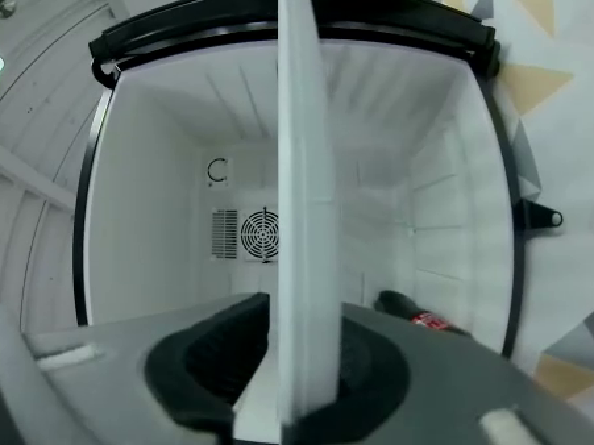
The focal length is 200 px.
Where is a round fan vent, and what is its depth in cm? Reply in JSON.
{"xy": [261, 233], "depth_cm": 34.8}
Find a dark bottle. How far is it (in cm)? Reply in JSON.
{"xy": [426, 317], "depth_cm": 18.2}
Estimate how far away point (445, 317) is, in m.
0.18
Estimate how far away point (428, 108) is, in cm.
21.8
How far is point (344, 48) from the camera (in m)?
0.17
